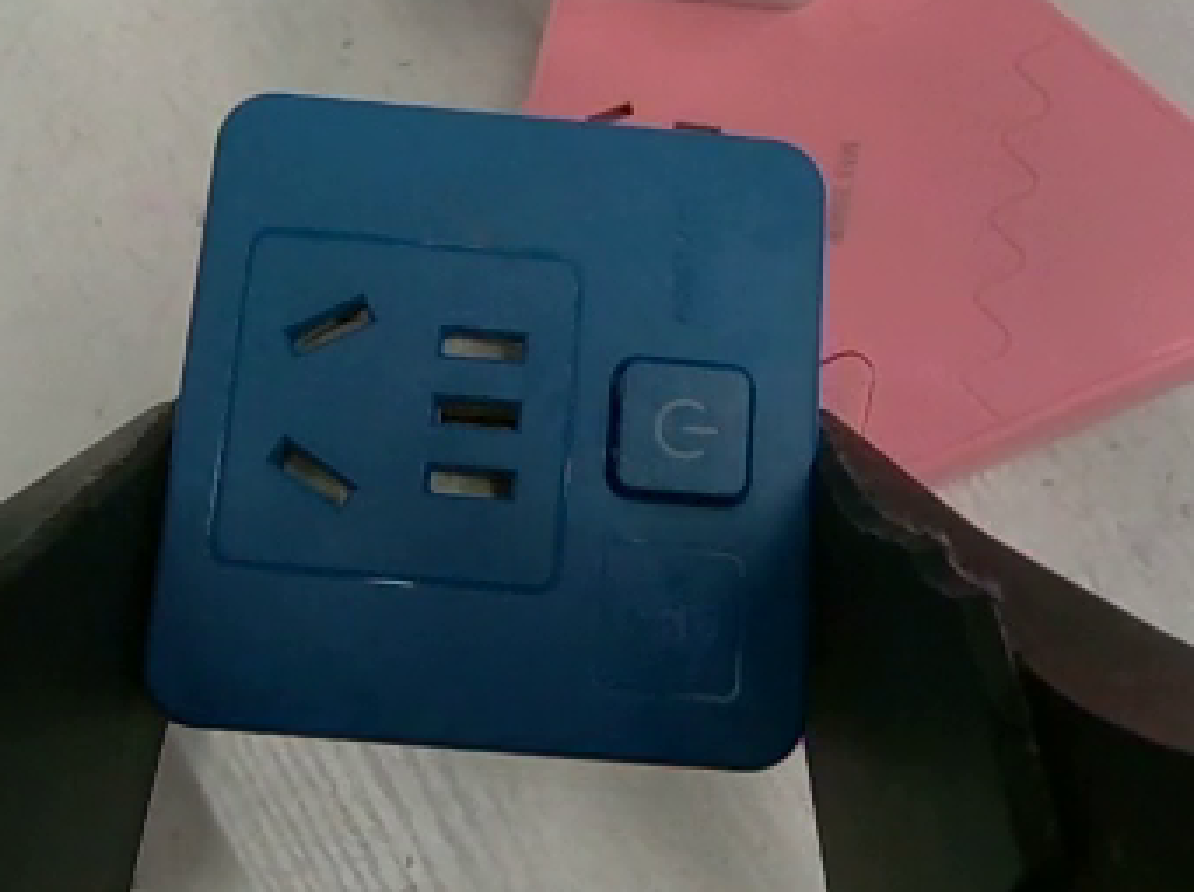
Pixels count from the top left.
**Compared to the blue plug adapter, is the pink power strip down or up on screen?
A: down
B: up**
B

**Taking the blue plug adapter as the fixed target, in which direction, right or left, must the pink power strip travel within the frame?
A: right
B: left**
B

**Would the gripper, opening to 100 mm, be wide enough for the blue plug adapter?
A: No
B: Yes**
B

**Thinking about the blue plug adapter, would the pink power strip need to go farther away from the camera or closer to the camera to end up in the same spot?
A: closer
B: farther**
A

